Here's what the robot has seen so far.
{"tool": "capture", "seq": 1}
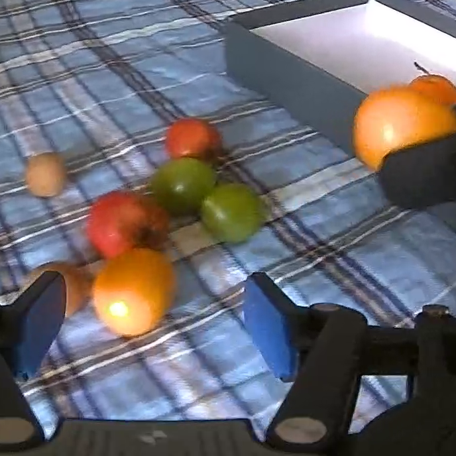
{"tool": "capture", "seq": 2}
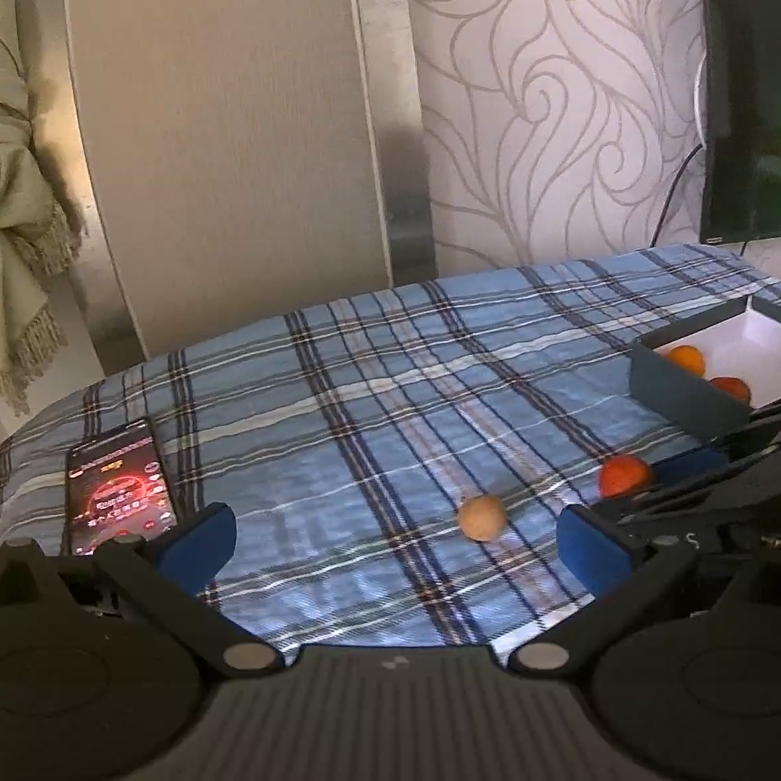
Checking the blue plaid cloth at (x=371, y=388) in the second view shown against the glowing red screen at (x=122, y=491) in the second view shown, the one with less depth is the glowing red screen.
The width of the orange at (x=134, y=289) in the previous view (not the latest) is 3.5 centimetres.
